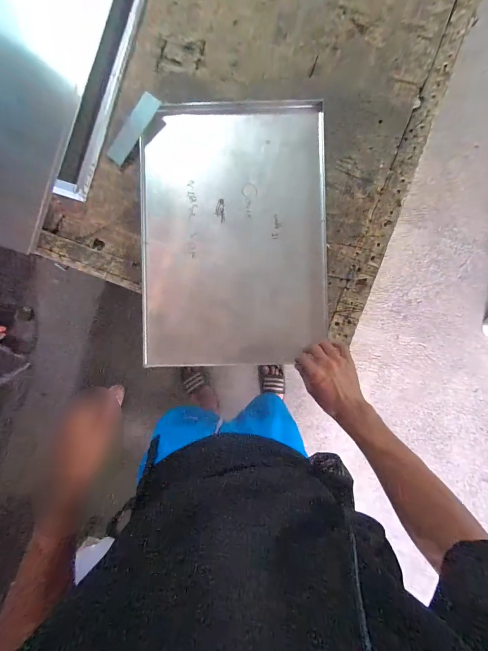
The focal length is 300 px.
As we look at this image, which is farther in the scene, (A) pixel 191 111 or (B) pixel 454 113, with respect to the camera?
(B) pixel 454 113

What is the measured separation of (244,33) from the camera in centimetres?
61.6

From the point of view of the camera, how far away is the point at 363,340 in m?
1.384

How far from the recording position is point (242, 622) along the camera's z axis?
0.370 m

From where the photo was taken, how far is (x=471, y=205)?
4.488 feet

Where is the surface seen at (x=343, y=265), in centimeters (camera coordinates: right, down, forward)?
(19.2, -11.4, 58.7)

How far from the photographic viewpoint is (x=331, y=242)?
588 millimetres

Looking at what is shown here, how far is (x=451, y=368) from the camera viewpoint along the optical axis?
1.348 meters

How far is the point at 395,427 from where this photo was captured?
1344mm

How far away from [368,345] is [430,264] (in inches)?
17.91

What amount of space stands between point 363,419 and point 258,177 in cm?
47.8

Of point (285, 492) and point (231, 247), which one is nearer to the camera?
point (285, 492)

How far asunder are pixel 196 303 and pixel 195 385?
0.799m

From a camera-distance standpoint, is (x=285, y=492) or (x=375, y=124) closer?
(x=285, y=492)

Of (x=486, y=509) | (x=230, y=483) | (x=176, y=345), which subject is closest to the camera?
(x=230, y=483)

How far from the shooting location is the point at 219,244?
0.588 m

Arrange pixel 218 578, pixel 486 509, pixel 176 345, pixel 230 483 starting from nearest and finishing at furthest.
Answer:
pixel 218 578 < pixel 230 483 < pixel 176 345 < pixel 486 509

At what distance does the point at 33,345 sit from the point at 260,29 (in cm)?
149.0

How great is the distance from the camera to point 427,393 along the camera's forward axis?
1348 millimetres

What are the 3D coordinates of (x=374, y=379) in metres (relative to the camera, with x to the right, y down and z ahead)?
(0.600, 0.251, 1.372)

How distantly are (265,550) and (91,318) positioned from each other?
131.2 centimetres

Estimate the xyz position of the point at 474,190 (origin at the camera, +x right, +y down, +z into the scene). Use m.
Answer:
(1.016, -0.594, 1.353)

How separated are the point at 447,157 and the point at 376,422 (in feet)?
4.995
